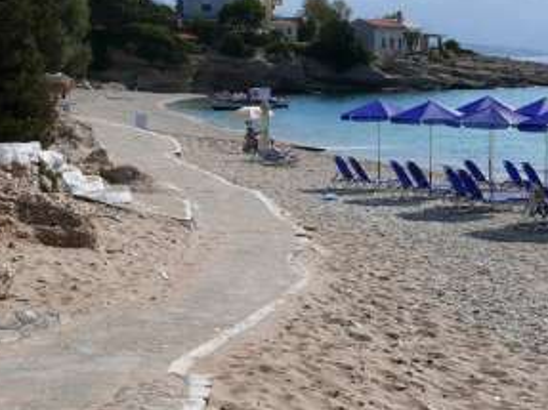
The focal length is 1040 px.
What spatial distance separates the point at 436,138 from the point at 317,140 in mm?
6983

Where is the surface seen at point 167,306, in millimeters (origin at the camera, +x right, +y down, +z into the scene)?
(-1016, 963, 10027)

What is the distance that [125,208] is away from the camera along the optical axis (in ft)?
50.1

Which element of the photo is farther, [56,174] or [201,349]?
[56,174]

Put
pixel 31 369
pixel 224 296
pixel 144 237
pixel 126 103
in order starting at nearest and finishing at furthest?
1. pixel 31 369
2. pixel 224 296
3. pixel 144 237
4. pixel 126 103

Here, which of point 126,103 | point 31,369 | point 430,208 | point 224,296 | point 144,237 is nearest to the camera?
point 31,369

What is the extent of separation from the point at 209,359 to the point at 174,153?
903 inches

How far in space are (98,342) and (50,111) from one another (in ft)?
35.5

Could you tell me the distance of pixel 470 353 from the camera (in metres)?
9.53

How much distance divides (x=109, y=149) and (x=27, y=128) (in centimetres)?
1228

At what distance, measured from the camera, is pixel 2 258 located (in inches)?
413

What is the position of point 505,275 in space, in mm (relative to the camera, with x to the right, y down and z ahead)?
(3106, 951, 13881)

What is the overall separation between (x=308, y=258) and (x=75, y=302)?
15.6 feet

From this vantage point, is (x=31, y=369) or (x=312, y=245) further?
(x=312, y=245)

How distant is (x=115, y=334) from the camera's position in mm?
8652

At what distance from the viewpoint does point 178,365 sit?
7550mm

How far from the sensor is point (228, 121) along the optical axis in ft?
188

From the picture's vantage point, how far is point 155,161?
27.0m

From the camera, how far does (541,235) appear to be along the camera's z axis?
58.9ft

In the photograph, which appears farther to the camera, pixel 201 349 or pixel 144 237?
pixel 144 237

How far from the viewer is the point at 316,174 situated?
2831 centimetres

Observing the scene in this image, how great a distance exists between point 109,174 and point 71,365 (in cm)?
1247

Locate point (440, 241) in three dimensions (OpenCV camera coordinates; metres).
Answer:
(2.71, 0.59, 16.90)
